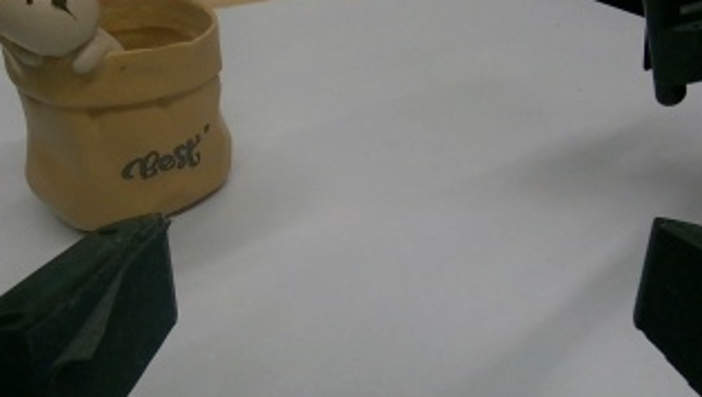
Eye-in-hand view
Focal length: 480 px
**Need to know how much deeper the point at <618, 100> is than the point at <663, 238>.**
26.9 cm

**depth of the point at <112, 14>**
21.1 cm

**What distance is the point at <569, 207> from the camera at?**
24.9 cm

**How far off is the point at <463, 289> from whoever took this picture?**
19.8 cm

